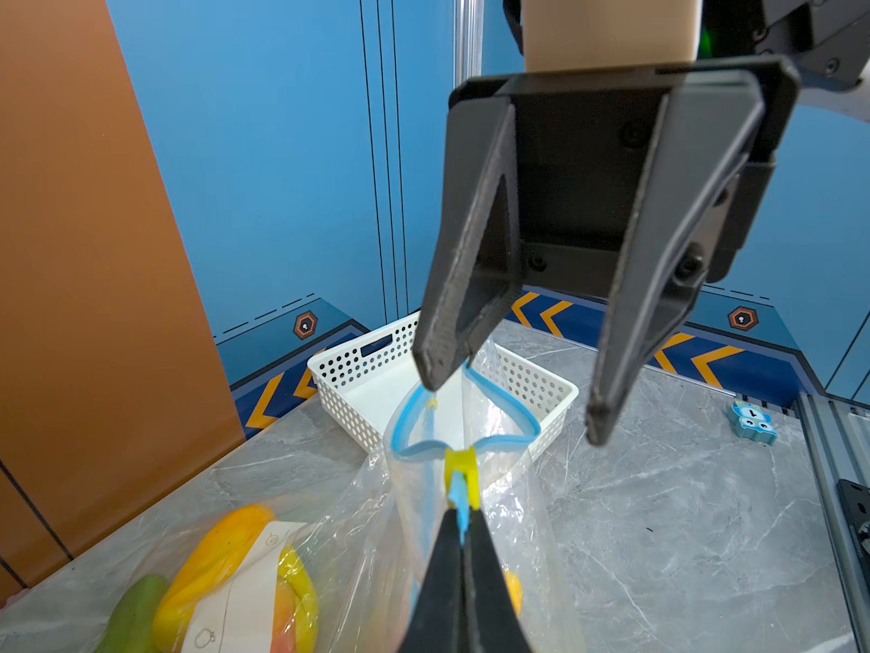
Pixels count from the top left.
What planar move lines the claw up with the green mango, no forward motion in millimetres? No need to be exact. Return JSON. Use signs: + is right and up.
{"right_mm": -261, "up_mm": -235}

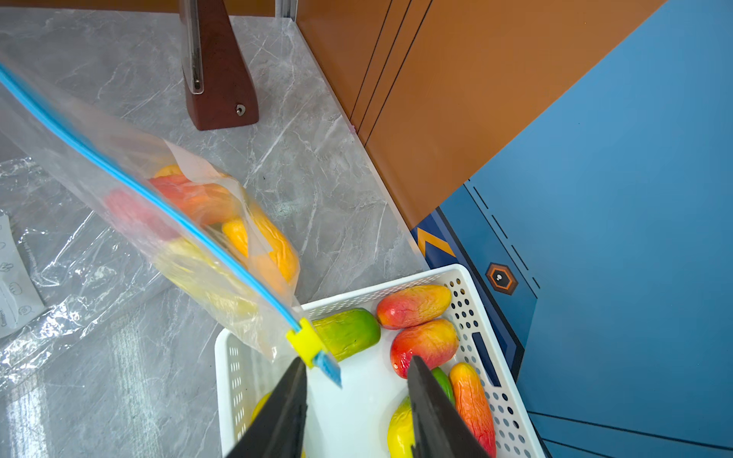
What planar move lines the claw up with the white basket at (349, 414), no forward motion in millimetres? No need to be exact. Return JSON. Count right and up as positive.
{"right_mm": -14, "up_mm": -273}

